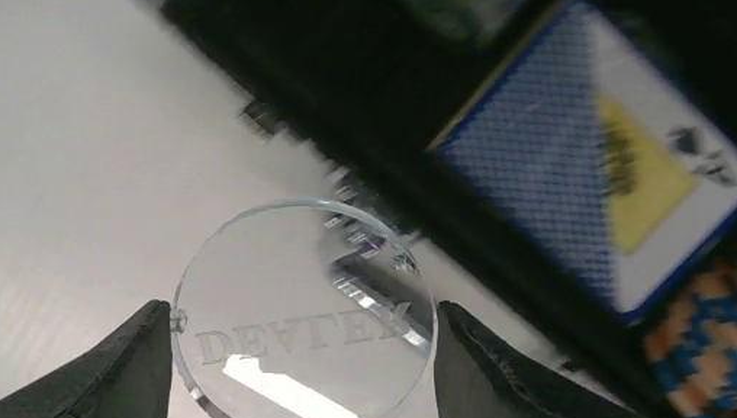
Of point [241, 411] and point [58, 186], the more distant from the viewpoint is point [58, 186].
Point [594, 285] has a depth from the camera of two hundred nine millimetres.
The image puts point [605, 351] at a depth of two hundred two millimetres.
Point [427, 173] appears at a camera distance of one hundred ninety-three millimetres.
